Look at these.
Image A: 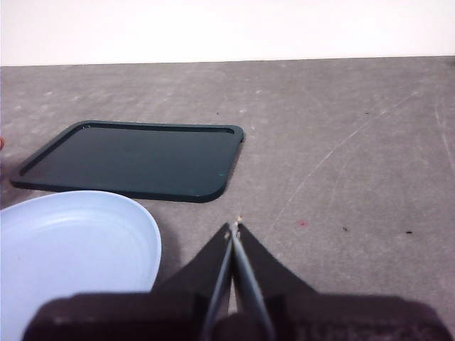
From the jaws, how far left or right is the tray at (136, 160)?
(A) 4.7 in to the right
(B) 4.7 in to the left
B
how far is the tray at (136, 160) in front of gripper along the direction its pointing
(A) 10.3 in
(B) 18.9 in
A
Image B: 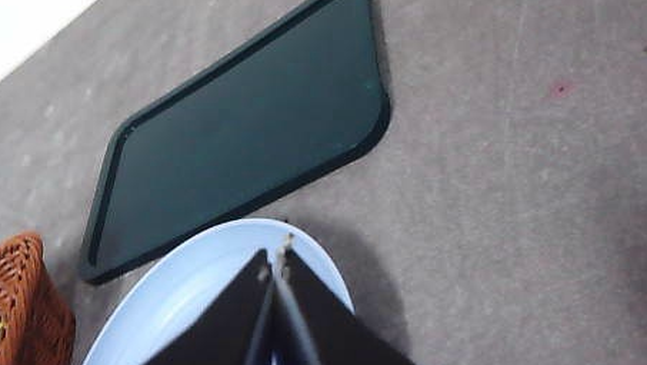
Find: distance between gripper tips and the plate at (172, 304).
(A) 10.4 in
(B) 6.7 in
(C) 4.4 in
A
